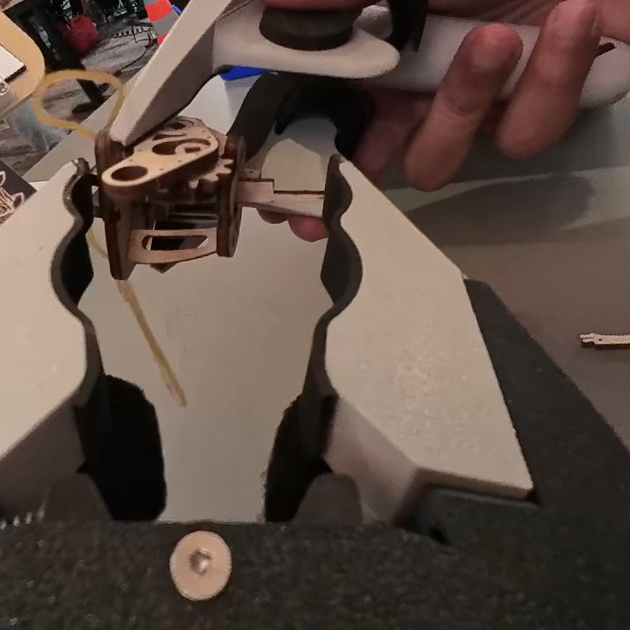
Tell me the distance between the camera and pixel (629, 357).
Pixel (629, 357) has a depth from the camera of 21.6 cm.
How far away does pixel (470, 192) sit from the point where this was shot?
The camera sees pixel (470, 192) at a depth of 29.7 cm.
When you look at this picture and think about how far things are from the camera, which would you say is nearer, pixel (9, 382) or pixel (107, 226)?
Pixel (9, 382) and pixel (107, 226) differ in depth, and the closer of them is pixel (9, 382).
How far back from the lens is pixel (175, 157)?
From where the picture was taken, pixel (175, 157) is about 11.0 cm away.
What distance separates pixel (9, 382) from pixel (629, 357)?
Pixel (9, 382) and pixel (629, 357) are 21.2 cm apart.
how far away is pixel (259, 485) from the camera in this shot
The z-distance from the camera to pixel (259, 485) is 22.5 cm.
What depth does the camera see pixel (245, 240) at?
The z-distance from the camera to pixel (245, 240) is 33.6 cm.
